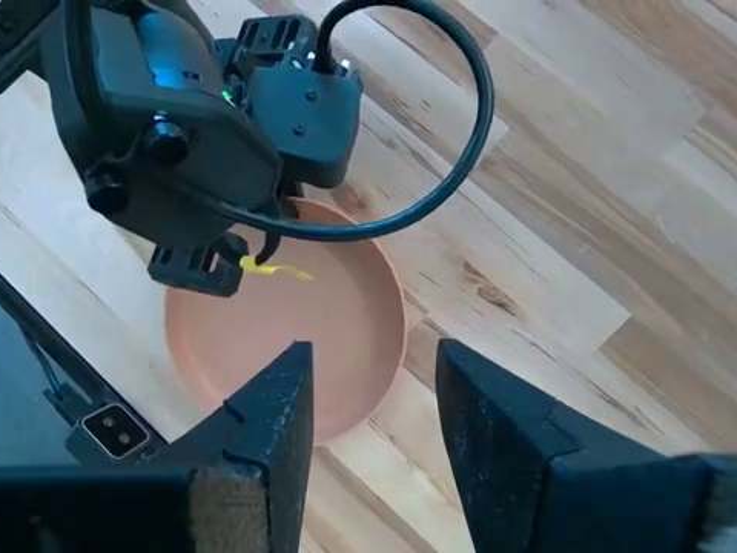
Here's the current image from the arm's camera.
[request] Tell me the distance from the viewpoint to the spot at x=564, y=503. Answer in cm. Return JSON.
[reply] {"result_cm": 6.0}
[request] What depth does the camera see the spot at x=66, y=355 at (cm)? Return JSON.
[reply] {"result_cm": 41.4}
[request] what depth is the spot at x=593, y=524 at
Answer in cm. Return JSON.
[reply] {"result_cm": 5.5}
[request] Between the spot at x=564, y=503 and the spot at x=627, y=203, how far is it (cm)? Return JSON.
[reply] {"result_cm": 33.2}
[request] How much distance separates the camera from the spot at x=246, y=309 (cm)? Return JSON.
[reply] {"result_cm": 38.9}
